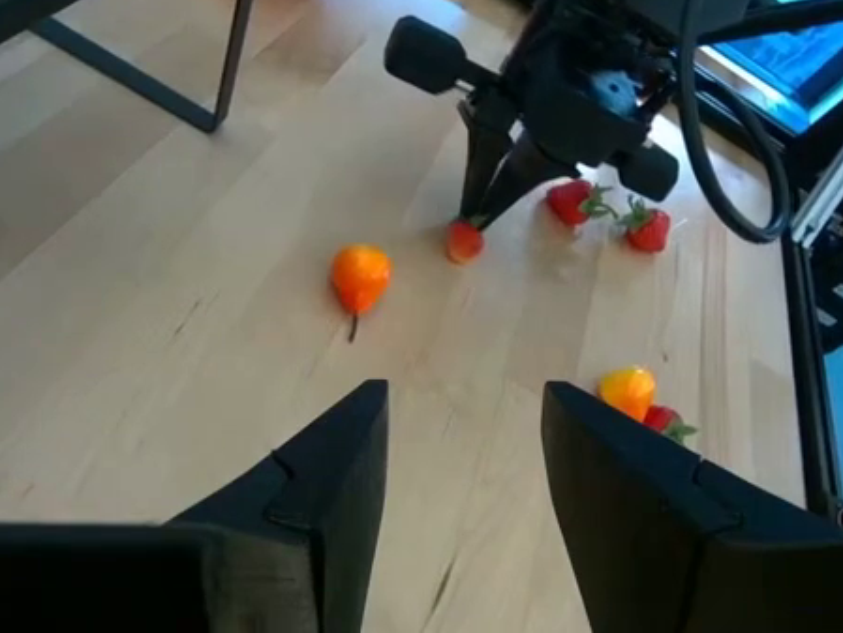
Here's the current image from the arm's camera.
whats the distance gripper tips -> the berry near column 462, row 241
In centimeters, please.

I'd put it at 28.2 centimeters.

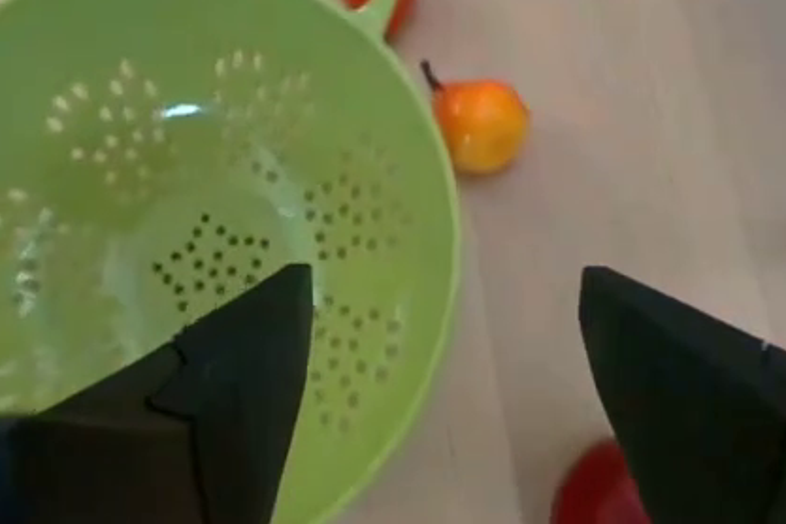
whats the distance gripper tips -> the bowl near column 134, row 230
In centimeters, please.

I'd put it at 13.3 centimeters.

